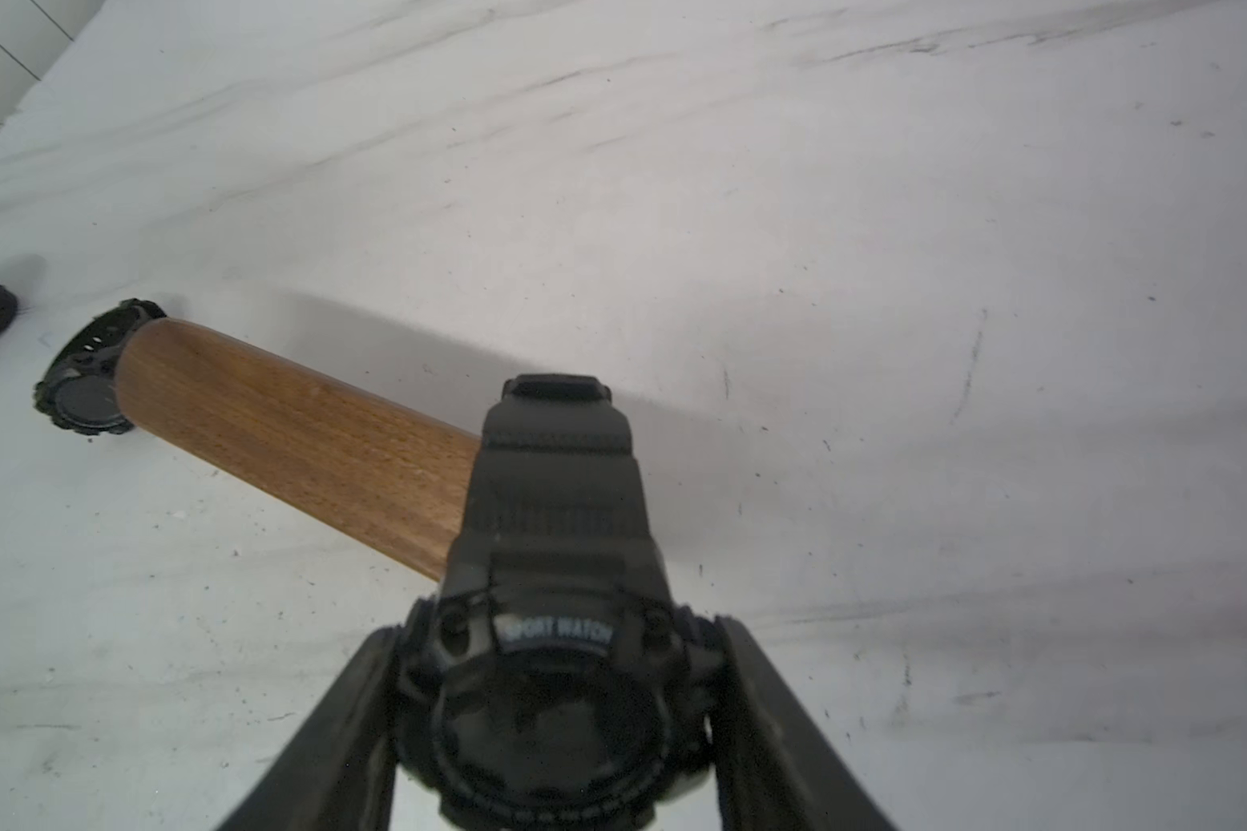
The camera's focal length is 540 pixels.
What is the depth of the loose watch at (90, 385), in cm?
32.5
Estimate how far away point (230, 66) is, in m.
0.482
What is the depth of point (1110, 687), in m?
0.197
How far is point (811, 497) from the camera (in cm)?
24.2
